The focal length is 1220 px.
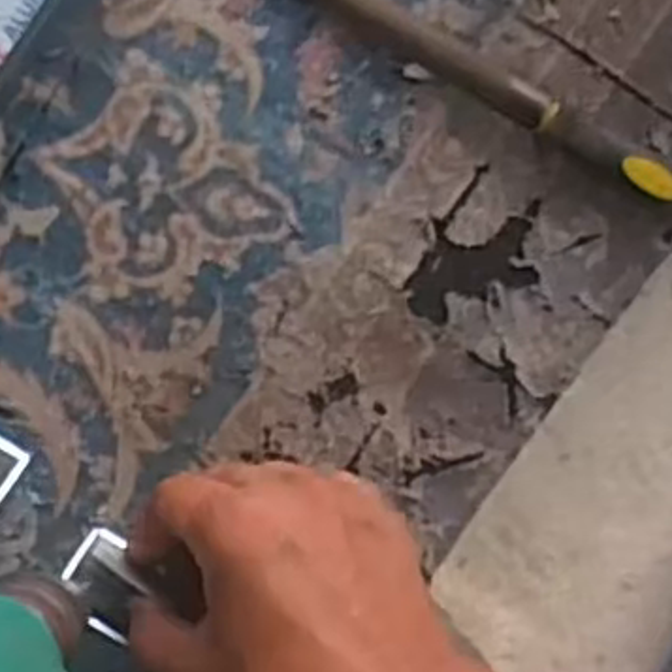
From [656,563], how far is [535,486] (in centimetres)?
15.9

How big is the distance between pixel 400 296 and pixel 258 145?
8.2 centimetres

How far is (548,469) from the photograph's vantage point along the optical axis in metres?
1.307

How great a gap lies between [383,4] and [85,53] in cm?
11.8

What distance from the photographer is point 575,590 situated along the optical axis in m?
1.317

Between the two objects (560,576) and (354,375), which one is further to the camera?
(560,576)

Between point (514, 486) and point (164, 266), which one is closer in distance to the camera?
point (164, 266)

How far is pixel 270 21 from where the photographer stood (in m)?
0.483

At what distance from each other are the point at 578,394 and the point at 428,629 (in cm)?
91.0

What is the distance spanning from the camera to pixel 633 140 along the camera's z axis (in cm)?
49.0

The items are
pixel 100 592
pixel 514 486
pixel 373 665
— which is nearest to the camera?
pixel 373 665

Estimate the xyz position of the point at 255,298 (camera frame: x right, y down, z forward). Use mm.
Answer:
(-32, -15, 488)

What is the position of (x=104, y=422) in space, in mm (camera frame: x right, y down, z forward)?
(-92, 34, 488)

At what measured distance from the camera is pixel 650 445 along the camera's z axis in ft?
4.295

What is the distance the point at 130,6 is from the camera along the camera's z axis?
478 mm

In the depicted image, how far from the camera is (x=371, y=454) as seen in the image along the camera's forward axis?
0.492 m

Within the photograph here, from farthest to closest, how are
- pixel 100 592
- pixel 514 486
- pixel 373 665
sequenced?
pixel 514 486 → pixel 100 592 → pixel 373 665

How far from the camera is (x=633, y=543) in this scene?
52.00 inches

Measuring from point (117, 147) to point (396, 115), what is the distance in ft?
0.363

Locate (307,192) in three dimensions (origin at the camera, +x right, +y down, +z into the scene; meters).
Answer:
(-0.011, -0.057, 0.487)

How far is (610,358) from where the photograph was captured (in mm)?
1300

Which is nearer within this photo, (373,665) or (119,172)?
(373,665)

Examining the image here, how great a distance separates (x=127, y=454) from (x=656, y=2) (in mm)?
278
